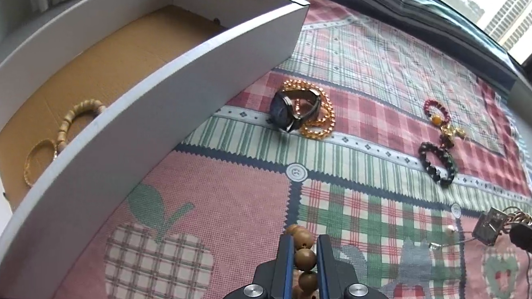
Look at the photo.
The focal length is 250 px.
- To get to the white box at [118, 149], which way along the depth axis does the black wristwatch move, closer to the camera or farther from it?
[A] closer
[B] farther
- [A]
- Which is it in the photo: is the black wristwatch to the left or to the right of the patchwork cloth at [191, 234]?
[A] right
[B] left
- [A]
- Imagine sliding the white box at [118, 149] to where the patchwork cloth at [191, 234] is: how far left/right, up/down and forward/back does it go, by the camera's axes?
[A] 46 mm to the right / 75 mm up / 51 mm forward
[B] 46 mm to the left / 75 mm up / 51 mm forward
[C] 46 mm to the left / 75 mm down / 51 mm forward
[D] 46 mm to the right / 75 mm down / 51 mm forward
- [D]
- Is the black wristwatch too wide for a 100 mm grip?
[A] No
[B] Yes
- [A]
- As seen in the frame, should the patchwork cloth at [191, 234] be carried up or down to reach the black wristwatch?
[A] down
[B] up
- [B]
